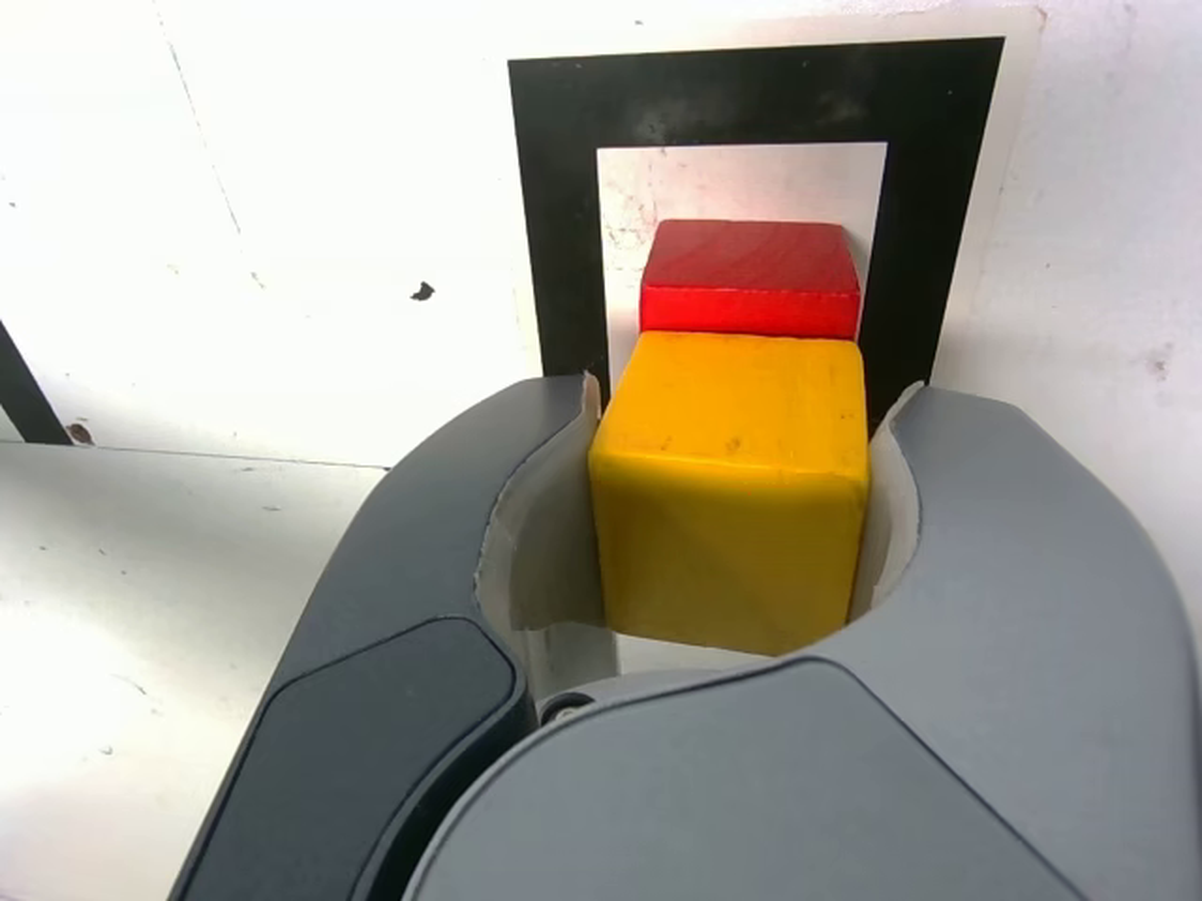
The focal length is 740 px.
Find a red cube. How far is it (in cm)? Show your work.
Location: (770, 280)
Endpoints: (645, 273), (857, 282)
Span in pixels = sqrt((857 - 645)**2 + (282 - 273)**2) = 212 px
Physical span ~ 3.9 cm
Depth = focal length * physical span / span in pixels = 740 * 3.9 / 212 = 13.6 cm
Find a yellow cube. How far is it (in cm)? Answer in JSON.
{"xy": [727, 458], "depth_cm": 10.4}
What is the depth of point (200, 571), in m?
0.275
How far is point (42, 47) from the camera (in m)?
0.171
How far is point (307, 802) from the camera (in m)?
0.061
